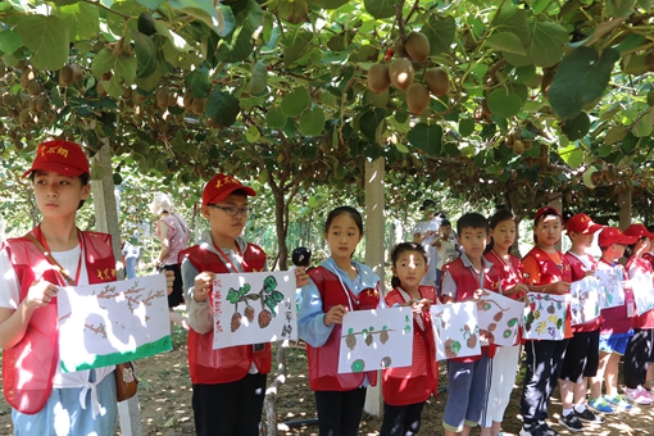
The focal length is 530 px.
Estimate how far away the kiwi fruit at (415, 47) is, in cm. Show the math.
Endpoints: (417, 32), (417, 62)
True size: about 6.2 cm
Apparent size = 62 - 32 = 30 px
Depth = focal length * true size / apparent size = 530 * 6.2 / 30 = 109.5 cm
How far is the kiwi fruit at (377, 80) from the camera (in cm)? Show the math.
Endpoints: (378, 62), (378, 93)
True size: about 6.9 cm
Apparent size = 93 - 62 = 31 px
Depth = focal length * true size / apparent size = 530 * 6.9 / 31 = 118.0 cm
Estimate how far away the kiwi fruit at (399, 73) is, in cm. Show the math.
Endpoints: (401, 57), (401, 89)
True size: about 6.6 cm
Apparent size = 89 - 57 = 32 px
Depth = focal length * true size / apparent size = 530 * 6.6 / 32 = 109.3 cm
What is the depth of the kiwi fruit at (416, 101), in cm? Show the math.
Endpoints: (418, 83), (418, 115)
True size: about 7.0 cm
Apparent size = 115 - 83 = 32 px
Depth = focal length * true size / apparent size = 530 * 7.0 / 32 = 115.9 cm
